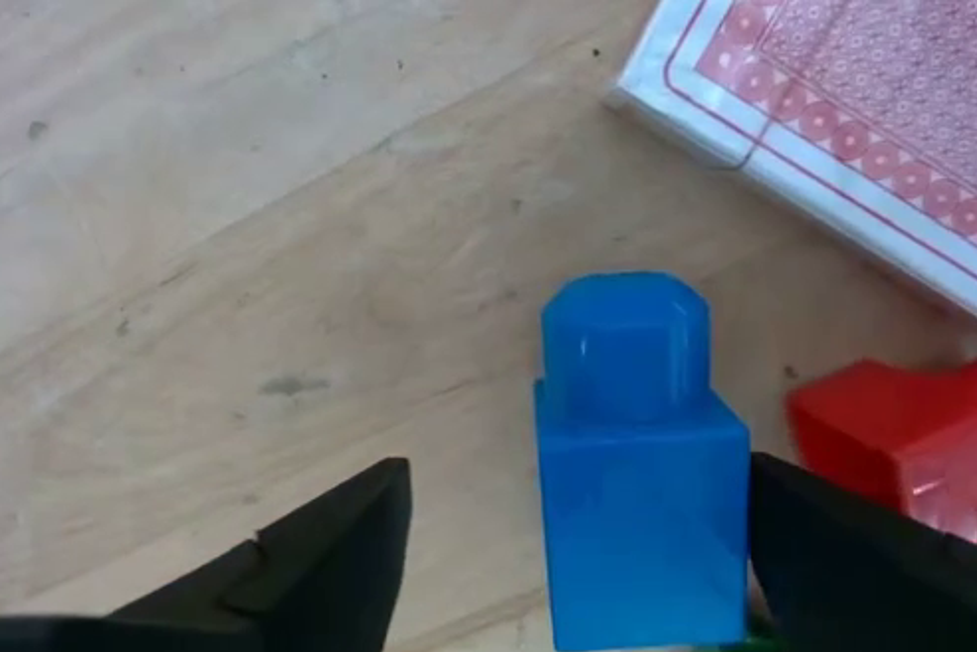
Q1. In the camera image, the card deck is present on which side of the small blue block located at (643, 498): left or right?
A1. right

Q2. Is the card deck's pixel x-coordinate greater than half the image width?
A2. yes

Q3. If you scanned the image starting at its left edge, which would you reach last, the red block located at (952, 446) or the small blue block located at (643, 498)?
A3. the red block

